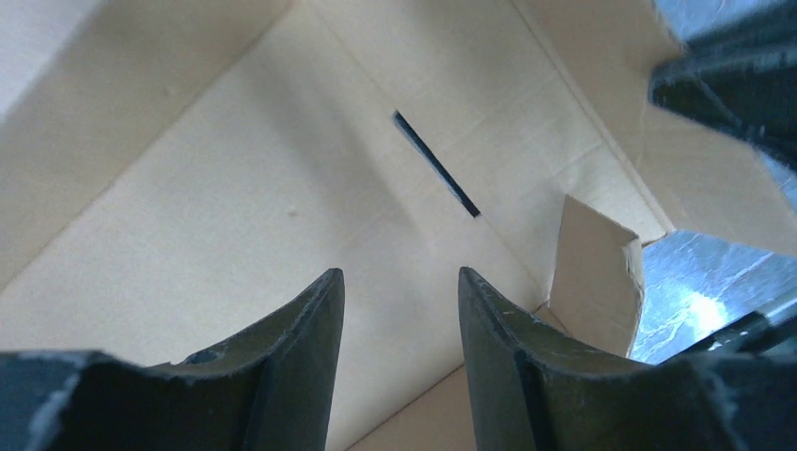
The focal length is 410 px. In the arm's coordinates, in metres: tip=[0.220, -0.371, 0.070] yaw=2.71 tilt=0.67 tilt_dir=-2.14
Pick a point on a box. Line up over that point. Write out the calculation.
Box: pixel (214, 171)
Where the gripper would land: (388, 238)
Error right in the picture ≈ -0.080 m
Error up in the picture ≈ 0.035 m
Picture right, in the arm's axes = (cos(yaw), sin(yaw)) = (cos(2.71), sin(2.71)) = (-0.908, 0.418)
Picture up, in the arm's axes = (-sin(yaw), cos(yaw)) = (-0.418, -0.908)
Move = error right × picture right + error up × picture up = -0.080 × (-0.908, 0.418) + 0.035 × (-0.418, -0.908) = (0.058, -0.065) m
Goal = tip + move = (0.220, -0.371) + (0.058, -0.065) = (0.278, -0.436) m
Distance to move = √(0.058² + (-0.065)²) = 0.087 m
Lined up already (within 0.02 m)? 0.087 ≥ 0.02, so no
